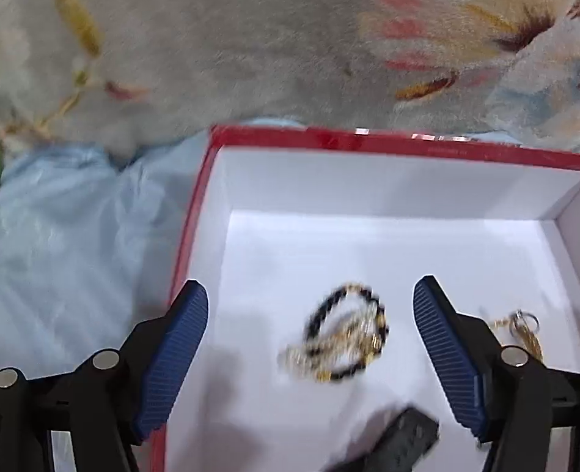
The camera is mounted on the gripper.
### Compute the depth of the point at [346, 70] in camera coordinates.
The camera is 11 inches from the point at [346, 70].

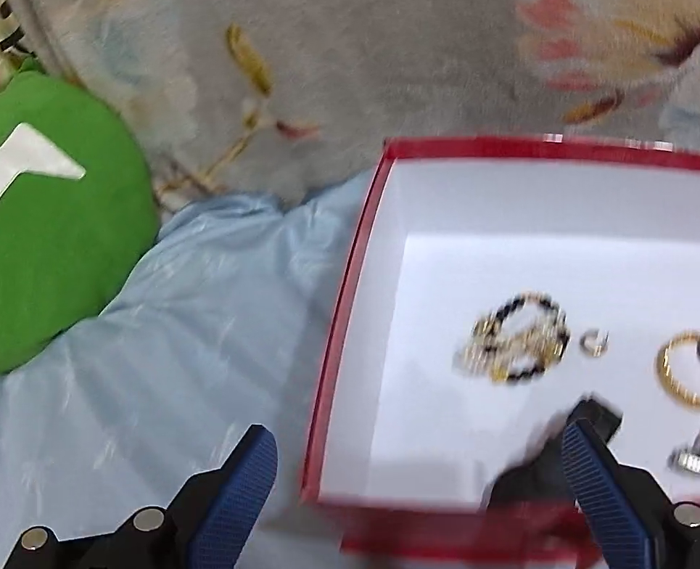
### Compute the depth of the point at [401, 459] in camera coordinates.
The camera is 9 inches from the point at [401, 459].

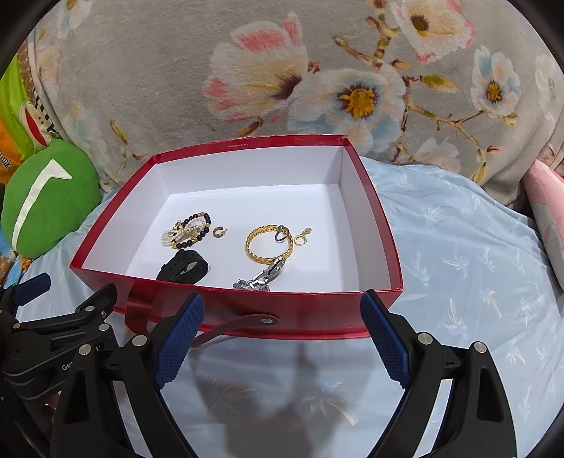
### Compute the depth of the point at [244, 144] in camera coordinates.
The camera is 12 inches from the point at [244, 144].

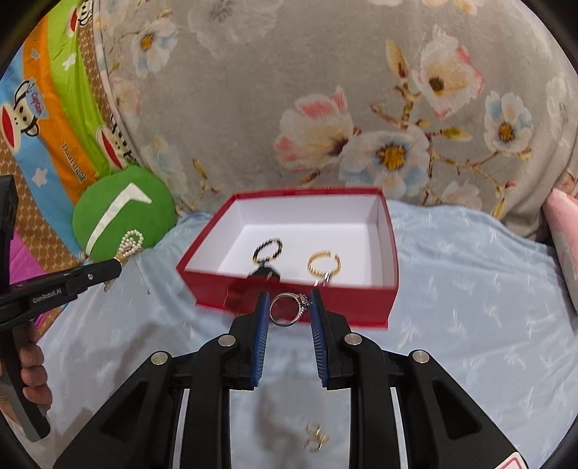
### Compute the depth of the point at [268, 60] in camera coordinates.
The camera is 13 inches from the point at [268, 60].

